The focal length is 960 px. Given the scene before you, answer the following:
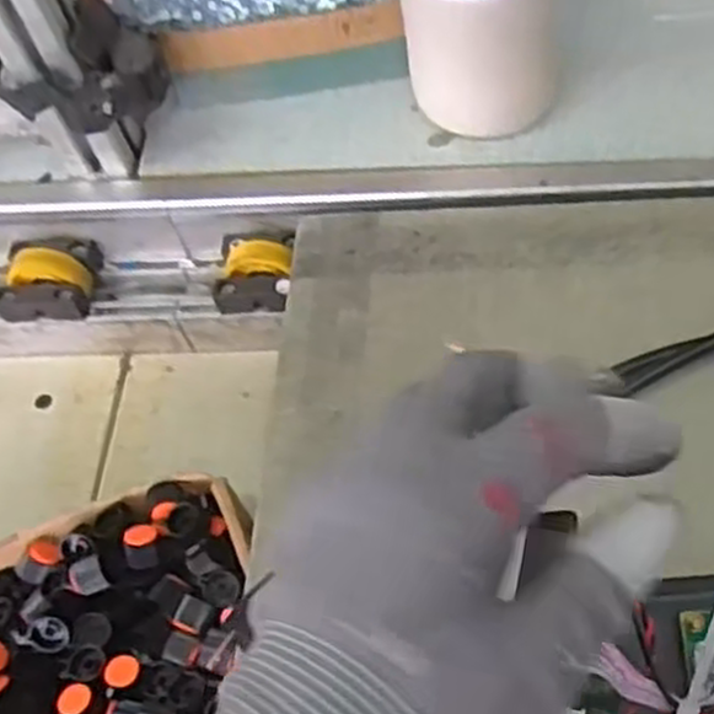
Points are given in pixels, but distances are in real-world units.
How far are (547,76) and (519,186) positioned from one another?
72mm

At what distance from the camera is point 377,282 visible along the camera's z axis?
1.885 ft

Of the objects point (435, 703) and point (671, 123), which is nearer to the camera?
point (435, 703)

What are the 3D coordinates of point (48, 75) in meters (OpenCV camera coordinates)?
(-0.166, -0.153, 0.588)

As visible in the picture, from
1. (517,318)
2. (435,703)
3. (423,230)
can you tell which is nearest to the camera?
(435,703)

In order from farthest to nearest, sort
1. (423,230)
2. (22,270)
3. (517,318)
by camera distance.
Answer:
(22,270) > (423,230) > (517,318)

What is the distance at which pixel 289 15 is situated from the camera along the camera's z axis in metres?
0.64

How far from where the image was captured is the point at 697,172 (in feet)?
1.91

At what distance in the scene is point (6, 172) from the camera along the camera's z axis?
2.220 ft

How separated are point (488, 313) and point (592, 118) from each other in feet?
0.54

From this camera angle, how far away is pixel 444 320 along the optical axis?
1.777 ft

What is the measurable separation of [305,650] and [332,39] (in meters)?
0.52

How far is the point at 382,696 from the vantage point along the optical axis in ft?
0.60

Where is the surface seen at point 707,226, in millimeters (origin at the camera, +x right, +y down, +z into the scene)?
(204, -76, 544)

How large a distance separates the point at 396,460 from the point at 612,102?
463 mm

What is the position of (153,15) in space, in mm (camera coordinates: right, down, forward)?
(-118, -203, 633)

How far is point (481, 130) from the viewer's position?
61.5 centimetres

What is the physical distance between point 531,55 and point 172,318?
27.6 centimetres

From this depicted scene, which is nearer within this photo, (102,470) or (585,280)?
(585,280)

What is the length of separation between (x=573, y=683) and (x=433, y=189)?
44.3 cm

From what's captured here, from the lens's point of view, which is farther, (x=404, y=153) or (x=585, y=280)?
(x=404, y=153)

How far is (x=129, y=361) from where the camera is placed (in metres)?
0.67

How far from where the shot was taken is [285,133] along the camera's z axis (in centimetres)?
65.3
